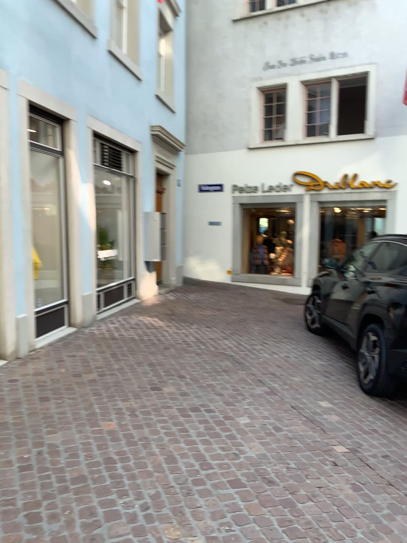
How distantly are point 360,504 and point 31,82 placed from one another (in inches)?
185

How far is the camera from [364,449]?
322 centimetres

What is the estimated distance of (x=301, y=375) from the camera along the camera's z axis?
4742 millimetres

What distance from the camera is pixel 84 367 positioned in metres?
4.38

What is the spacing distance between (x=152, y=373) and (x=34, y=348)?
1390mm

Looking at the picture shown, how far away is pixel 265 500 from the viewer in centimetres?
248

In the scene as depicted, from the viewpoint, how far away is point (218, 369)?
4.72 m

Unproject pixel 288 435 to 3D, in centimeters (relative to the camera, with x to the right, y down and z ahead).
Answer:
(62, 122, 333)

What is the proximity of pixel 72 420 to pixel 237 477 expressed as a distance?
128cm

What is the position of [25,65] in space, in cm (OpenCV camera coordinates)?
(-181, -207, 457)

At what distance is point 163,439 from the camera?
3.07 meters

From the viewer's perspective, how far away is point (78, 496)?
2.37m

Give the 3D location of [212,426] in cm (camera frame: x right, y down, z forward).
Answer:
(6, 116, 334)

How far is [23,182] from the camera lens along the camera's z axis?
450 centimetres

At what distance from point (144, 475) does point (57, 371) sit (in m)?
1.90

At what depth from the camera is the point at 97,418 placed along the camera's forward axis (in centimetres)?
330
